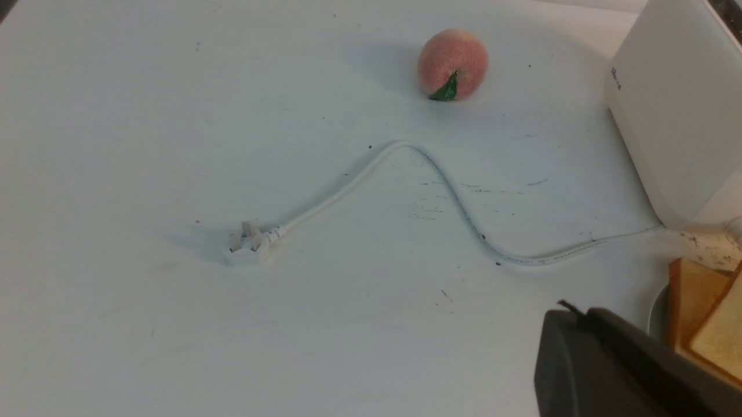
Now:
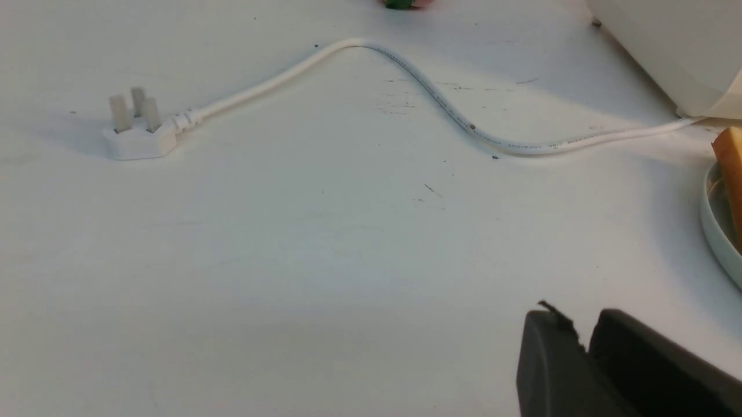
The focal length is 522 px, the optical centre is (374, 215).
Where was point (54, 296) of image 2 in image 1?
[202, 379]
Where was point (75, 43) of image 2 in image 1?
[197, 156]
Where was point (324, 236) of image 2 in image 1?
[364, 336]
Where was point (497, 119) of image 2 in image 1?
[505, 223]
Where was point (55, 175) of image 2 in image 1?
[195, 283]
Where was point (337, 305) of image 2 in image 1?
[369, 393]
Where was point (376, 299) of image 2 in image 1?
[394, 389]
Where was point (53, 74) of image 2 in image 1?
[185, 189]
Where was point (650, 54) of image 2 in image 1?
[644, 167]
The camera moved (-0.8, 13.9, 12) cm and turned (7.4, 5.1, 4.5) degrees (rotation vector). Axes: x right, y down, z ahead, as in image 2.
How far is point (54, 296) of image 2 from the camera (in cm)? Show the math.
In image 1: (202, 379)
Lens distortion: small
With the camera's turn undone = (202, 379) rotated by (-7.4, -5.1, -4.5) degrees = (155, 480)
Parallax in y = 480 - 296 = 184 px
Pixels from centre = 480 - 215 = 265 px
Depth = (focal length * move down - pixels from centre * move ahead) / parallax = (522 * 13.9 - 265 * 12) / 184 = (7255.8 - 3180) / 184 = 4075.8 / 184 = 22.2 cm
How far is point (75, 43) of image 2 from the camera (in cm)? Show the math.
In image 1: (197, 156)
Lens distortion: small
With the camera's turn undone = (197, 156) rotated by (-7.4, -5.1, -4.5) degrees = (143, 239)
Parallax in y = 239 - 43 = 196 px
Pixels from centre = 239 - 215 = 24 px
Depth = (focal length * move down - pixels from centre * move ahead) / parallax = (522 * 13.9 - 24 * 12) / 196 = (7255.8 - 288) / 196 = 6967.8 / 196 = 35.6 cm
